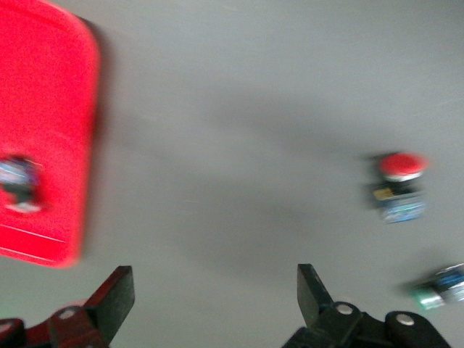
> Pulling the button at pixel (18, 181) toward the side edge of the photo it's closest to: left or right?
Left.
> Which side of the red tray at pixel (43, 109) would you tap to send it toward the middle of the picture, right or left?
Left.
> If this photo were mirrored left to right, would the button at pixel (18, 181) end up on the left half?
No.
